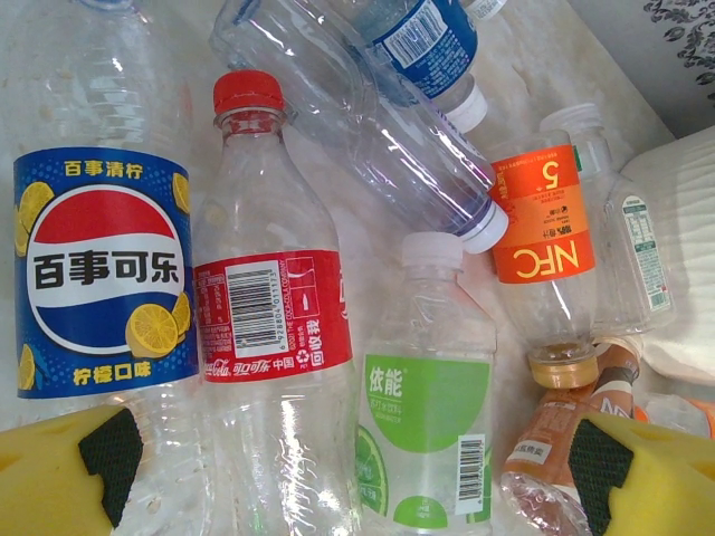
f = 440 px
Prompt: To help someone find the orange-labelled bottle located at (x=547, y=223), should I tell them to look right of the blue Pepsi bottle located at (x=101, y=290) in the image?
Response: yes

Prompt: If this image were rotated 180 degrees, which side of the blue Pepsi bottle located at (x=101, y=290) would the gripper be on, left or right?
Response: left

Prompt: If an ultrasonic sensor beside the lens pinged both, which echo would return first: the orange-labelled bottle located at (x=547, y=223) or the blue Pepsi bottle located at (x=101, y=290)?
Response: the blue Pepsi bottle

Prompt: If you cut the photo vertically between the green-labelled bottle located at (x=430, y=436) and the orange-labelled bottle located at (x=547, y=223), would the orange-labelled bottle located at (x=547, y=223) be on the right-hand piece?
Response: yes

